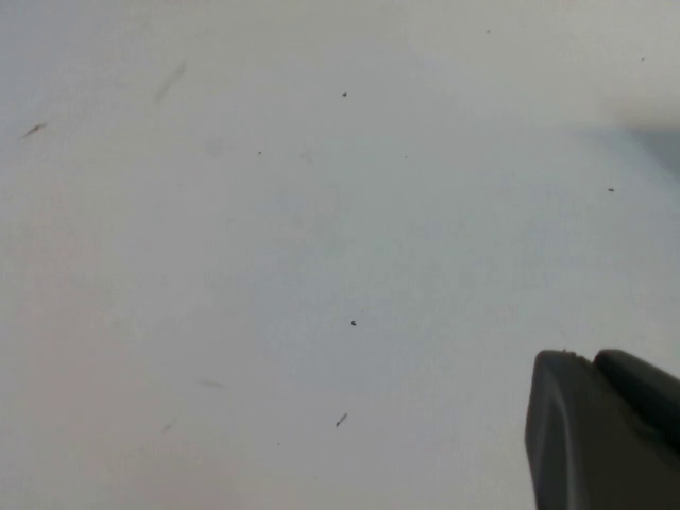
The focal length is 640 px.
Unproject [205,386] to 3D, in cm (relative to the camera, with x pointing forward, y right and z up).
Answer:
(30.4, -6.2, -5.8)

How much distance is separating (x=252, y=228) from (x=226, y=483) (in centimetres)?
15.7

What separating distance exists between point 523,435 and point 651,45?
36.0 cm

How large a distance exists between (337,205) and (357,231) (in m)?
0.03

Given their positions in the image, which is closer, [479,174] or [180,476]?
[180,476]

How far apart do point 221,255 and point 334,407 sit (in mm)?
121

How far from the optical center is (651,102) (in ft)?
1.43

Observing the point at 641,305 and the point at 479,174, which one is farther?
the point at 479,174

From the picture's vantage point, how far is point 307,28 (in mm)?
551

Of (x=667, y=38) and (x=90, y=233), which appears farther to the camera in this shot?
(x=667, y=38)

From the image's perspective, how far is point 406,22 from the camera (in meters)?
0.55

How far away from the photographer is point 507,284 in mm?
331

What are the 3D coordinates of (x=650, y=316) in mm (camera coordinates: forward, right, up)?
(307, 149, -25)

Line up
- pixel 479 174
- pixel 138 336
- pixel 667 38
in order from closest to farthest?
pixel 138 336, pixel 479 174, pixel 667 38

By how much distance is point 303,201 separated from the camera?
39.1 cm

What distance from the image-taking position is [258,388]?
30.0cm

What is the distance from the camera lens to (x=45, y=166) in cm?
43.3

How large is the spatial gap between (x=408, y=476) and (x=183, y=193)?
230mm

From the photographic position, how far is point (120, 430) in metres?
0.29

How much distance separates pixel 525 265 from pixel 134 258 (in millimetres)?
216

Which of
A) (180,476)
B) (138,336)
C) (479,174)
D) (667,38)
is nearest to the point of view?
(180,476)

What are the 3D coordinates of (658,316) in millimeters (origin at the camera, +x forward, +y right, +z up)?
(307, 153, -25)

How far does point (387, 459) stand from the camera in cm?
26.8
